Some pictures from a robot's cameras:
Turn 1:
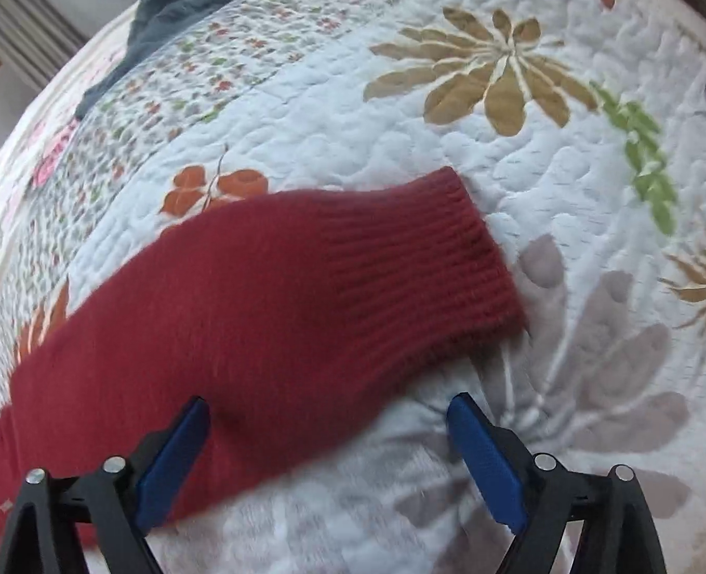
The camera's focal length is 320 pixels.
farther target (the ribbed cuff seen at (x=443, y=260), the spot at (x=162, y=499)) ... ribbed cuff seen at (x=443, y=260)
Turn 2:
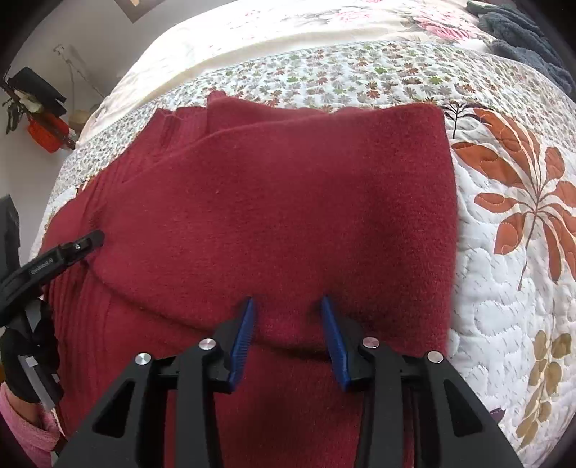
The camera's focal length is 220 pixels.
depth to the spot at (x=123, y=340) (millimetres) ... 130
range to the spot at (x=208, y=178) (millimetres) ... 145
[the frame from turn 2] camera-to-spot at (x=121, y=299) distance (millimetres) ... 143
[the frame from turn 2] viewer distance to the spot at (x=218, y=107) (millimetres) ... 157
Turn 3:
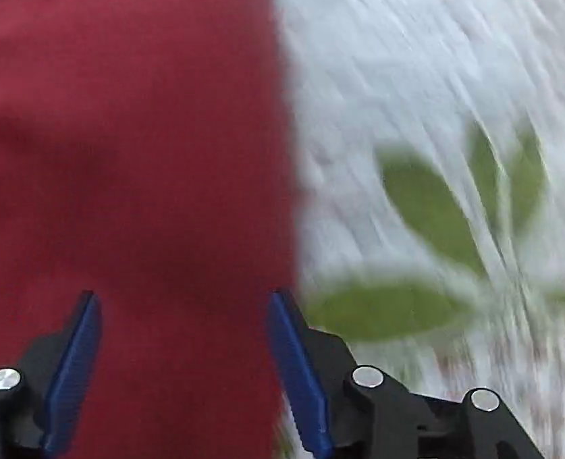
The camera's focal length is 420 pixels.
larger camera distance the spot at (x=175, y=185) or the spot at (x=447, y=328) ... spot at (x=175, y=185)
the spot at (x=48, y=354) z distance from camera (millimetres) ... 80
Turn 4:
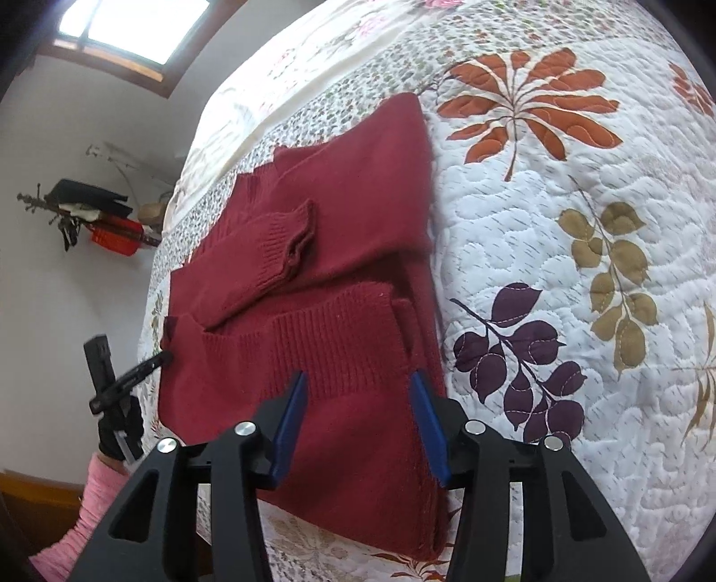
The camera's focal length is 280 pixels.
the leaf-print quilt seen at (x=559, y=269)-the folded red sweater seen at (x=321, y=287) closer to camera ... leaf-print quilt
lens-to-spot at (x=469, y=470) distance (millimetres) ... 63
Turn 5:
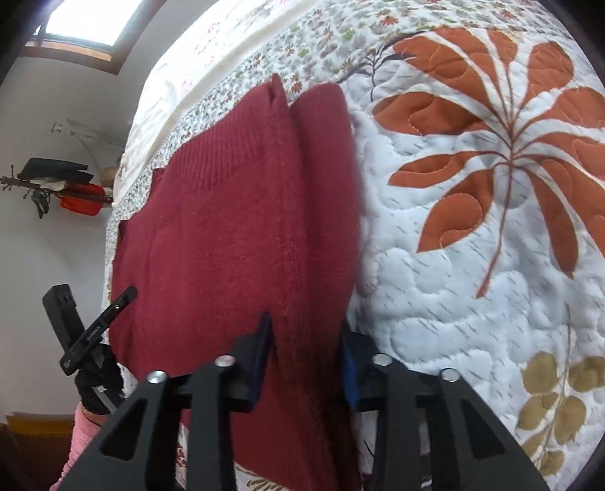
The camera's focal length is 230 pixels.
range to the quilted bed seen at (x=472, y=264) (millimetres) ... 73
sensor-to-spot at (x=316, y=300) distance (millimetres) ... 100
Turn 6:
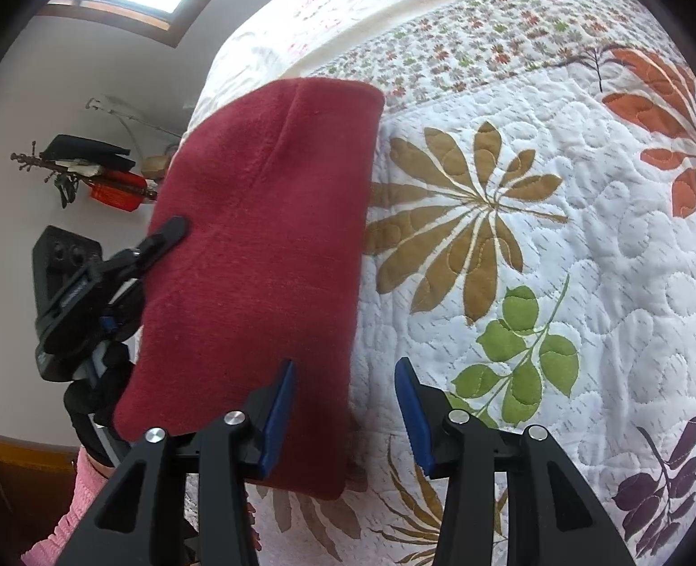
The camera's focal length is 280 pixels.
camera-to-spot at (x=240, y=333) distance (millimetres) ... 137
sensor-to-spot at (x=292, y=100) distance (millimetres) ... 166
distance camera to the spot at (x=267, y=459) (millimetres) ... 65
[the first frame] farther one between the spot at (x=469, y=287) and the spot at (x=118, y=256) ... spot at (x=118, y=256)
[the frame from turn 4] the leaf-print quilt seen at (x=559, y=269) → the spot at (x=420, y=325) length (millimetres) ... 87
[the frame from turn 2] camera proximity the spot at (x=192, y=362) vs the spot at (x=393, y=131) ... spot at (x=192, y=362)
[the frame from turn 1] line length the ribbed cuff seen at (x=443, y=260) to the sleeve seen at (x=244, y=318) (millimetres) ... 75
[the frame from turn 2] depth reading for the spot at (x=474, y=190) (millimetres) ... 100
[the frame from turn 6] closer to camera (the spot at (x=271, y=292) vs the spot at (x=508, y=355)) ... spot at (x=508, y=355)
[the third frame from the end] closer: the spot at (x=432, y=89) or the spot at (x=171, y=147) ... spot at (x=432, y=89)
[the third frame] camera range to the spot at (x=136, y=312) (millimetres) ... 177
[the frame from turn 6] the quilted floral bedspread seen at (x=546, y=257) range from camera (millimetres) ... 115
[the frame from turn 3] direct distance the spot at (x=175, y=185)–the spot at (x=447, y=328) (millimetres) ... 129
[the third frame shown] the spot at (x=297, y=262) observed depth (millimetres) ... 162
